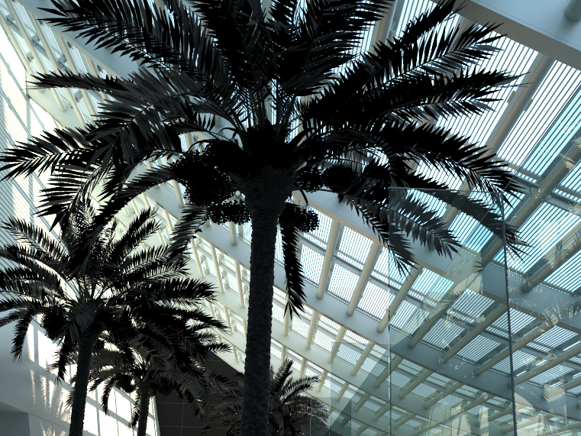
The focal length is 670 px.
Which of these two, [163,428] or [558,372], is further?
[163,428]

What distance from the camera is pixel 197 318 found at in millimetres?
12023

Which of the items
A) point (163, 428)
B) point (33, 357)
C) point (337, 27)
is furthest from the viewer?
point (163, 428)

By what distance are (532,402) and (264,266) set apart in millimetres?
4157

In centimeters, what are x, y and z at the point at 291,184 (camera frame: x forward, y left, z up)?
(678, -1, 32)

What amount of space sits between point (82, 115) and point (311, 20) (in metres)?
15.1

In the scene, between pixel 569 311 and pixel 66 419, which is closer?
pixel 569 311

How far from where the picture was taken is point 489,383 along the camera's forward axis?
2.65 m

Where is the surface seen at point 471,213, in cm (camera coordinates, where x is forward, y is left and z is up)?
(296, -80, 2)

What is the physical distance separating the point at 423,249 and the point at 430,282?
0.51 ft

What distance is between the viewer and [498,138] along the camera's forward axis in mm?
9053

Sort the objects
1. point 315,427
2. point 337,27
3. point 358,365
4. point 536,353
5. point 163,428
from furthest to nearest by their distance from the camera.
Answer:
point 163,428
point 315,427
point 337,27
point 358,365
point 536,353

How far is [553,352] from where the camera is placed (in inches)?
90.2

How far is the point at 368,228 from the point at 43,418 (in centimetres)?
949

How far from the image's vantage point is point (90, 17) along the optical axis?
544 centimetres

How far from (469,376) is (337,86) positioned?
4.03m

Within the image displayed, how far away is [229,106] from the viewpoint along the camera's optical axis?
658 cm

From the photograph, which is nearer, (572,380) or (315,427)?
(572,380)

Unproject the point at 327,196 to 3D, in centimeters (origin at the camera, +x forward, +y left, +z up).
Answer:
(1295, -70, 39)

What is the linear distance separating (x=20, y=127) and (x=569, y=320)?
63.7ft

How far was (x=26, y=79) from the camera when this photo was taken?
2108 cm

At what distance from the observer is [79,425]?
11.2 m

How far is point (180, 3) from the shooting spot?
678cm
